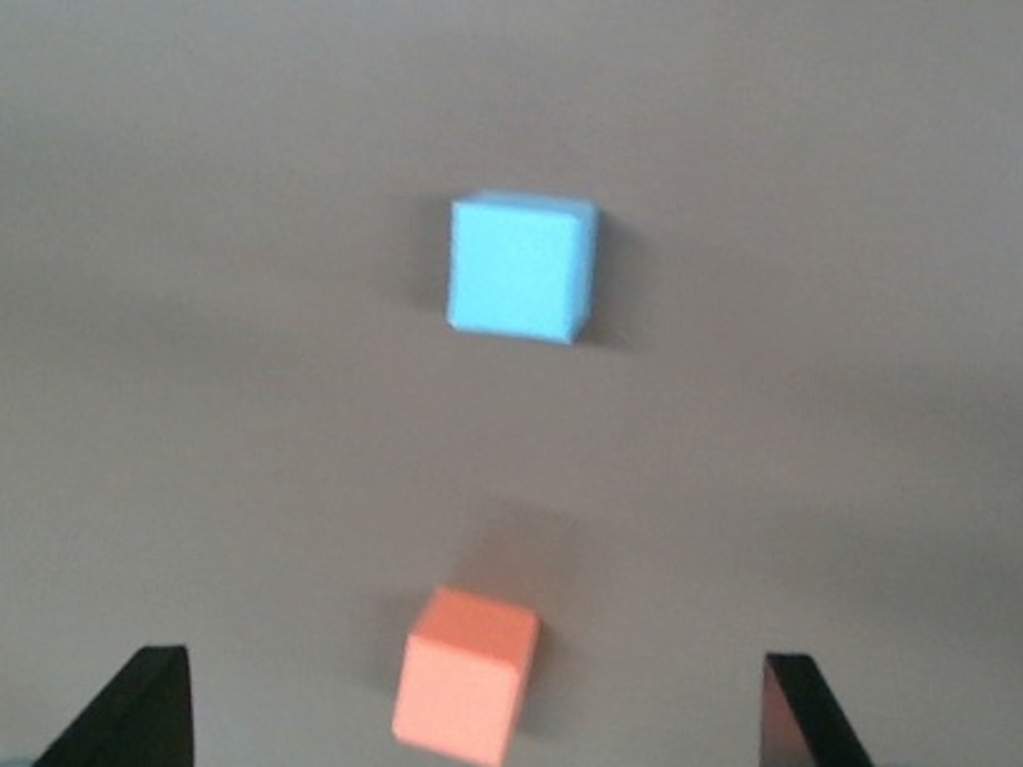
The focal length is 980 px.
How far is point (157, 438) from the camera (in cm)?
58.3
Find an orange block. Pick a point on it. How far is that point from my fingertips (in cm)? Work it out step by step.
Where the fingertips would meet: pixel (485, 675), depth ≈ 16.4 cm
Orange block: pixel (468, 657), depth ≈ 51.7 cm
Forward = object depth - fingertip depth = 51.7 - 16.4 = 35.3 cm
Right of the fingertips ≈ -3.2 cm
Down from the fingertips ≈ 11.9 cm
Distance = sqrt(forward^2 + right^2 + down^2) = sqrt(35.3^2 + (-3.2)^2 + 11.9^2) = 37.4 cm
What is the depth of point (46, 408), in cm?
59.1
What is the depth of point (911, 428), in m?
0.507
